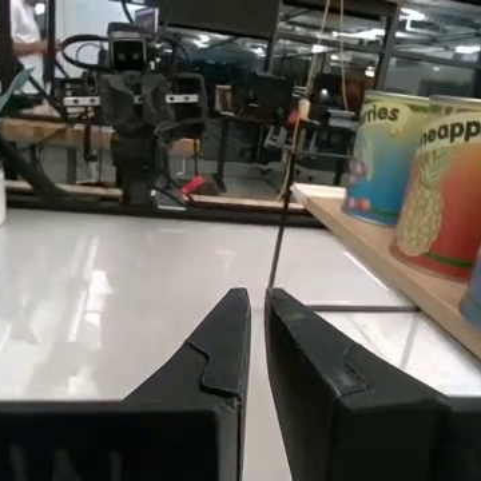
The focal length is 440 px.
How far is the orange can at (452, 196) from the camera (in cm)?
23.9
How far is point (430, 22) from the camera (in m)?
4.146
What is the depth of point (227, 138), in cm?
418.8
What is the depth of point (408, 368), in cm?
41.8
